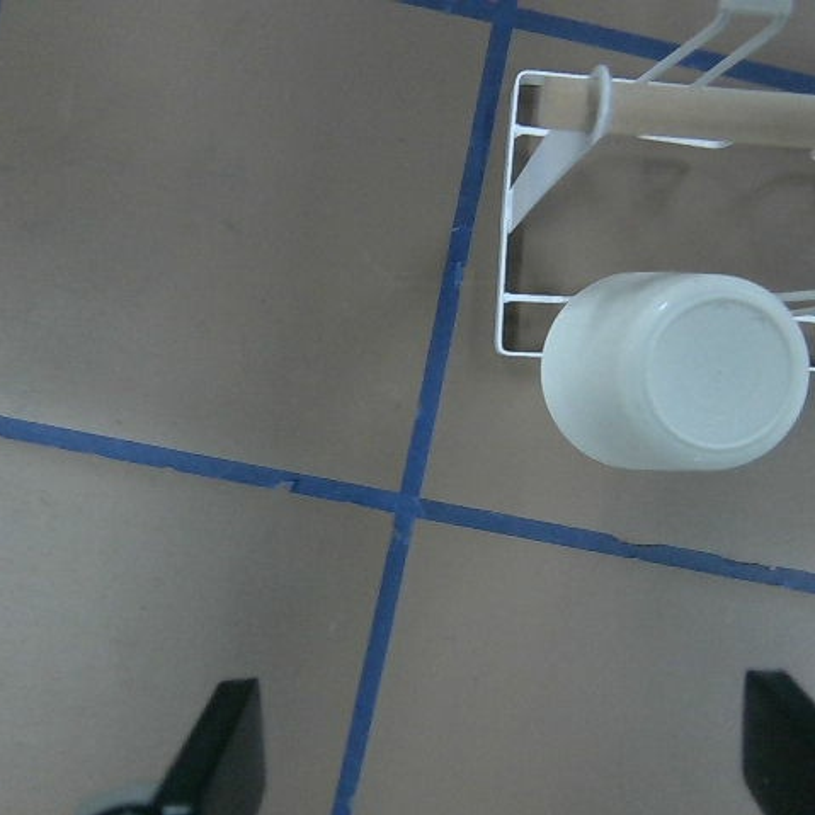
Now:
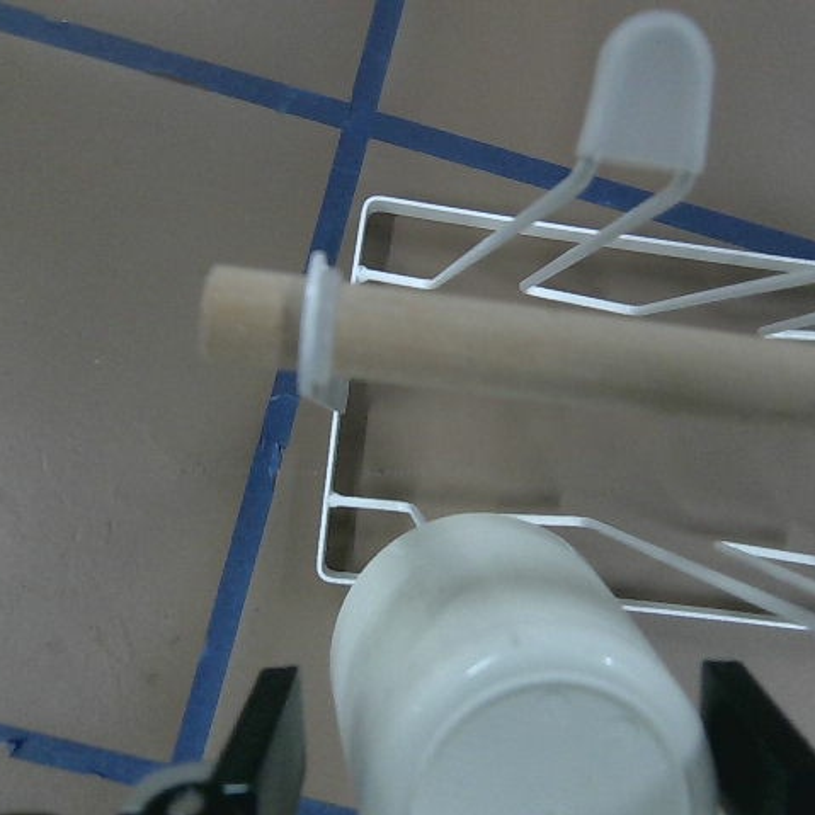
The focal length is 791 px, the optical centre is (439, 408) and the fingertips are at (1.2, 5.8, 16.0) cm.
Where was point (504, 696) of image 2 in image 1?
[693, 309]
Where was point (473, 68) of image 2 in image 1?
out of view
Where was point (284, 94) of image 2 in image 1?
[448, 0]
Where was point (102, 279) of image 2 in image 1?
[325, 148]
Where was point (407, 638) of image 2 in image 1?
[625, 310]
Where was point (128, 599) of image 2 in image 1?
[363, 378]
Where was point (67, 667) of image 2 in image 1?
[325, 427]
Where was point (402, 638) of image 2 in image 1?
[621, 312]
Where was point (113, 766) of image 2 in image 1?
[360, 495]
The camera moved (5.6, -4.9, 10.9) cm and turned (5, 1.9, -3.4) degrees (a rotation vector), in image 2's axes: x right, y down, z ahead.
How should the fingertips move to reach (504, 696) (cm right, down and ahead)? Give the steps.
Match in image 1: (693, 309)
Lens distortion: small
Without the rotation = (693, 309) rotated by (-5, -1.9, 3.4) degrees = (666, 393)
Shift in y = 393 - 696 = -303 px
Pixels from centre = 393 - 408 = -15 px
Depth = (focal length × move down - pixels from centre × move ahead) / shift = (791 × (-4.9) - (-15) × 10.9) / (-303) = (-3875.9 - (-163.5)) / (-303) = -3712.4 / (-303) = 12.3 cm
Right of the camera = (x - centre x) × depth / focal length = (504 - 439) × 12.3 / 791 = 1.0 cm
Down from the camera = (y - centre y) × depth / focal length = (696 - 408) × 12.3 / 791 = 4.5 cm
Offset = (right, down, depth) - fingertips = (1.0, 4.5, 12.3) - (1.2, 5.8, 16.0) = (-0.2, -1.3, -3.7) cm
Between the fingers? maybe
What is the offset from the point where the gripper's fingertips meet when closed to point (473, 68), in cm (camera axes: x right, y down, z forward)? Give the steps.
Match in image 1: out of view, so can't triangulate
Estimated depth ≈ 28.0 cm
Right of the camera = (x - centre x) × depth / focal length = (473 - 439) × 28.0 / 791 = 1.2 cm
Down from the camera = (y - centre y) × depth / focal length = (68 - 408) × 28.0 / 791 = -12.0 cm
Offset = (right, down, depth) - fingertips = (1.2, -12.0, 28.0) - (1.2, 5.8, 16.0) = (0.0, -17.8, 12.0) cm
Between the fingers? no
